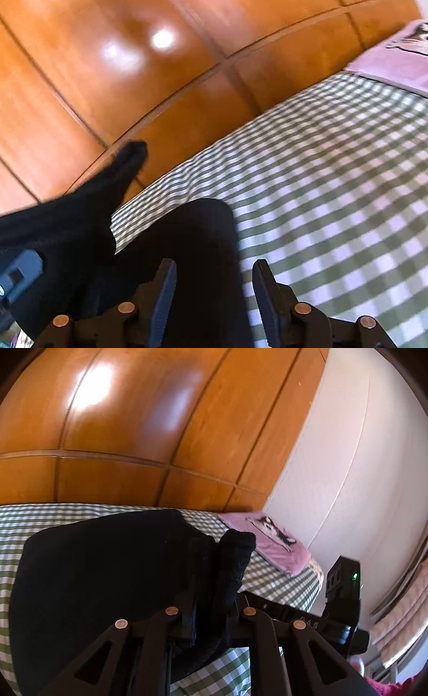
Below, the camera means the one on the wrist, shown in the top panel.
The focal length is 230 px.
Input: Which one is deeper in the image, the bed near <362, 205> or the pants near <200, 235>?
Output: pants
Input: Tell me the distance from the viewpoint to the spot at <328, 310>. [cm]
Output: 12
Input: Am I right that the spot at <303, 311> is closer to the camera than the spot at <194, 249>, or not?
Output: Yes.
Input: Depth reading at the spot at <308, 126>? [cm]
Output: 34
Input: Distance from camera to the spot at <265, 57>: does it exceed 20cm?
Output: Yes.
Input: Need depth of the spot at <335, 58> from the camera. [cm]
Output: 47
